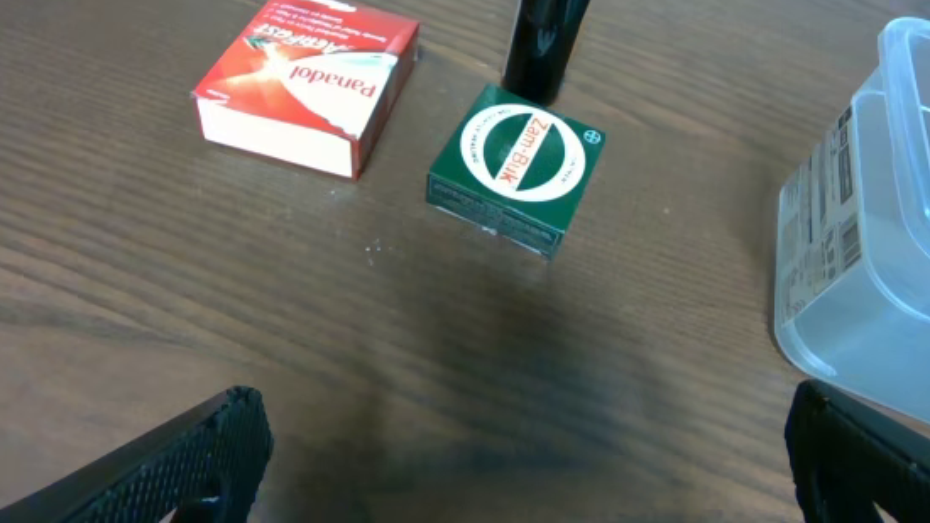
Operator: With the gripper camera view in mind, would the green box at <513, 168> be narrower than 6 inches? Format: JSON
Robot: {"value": true}
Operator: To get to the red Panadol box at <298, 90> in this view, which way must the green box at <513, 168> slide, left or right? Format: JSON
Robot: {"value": "left"}
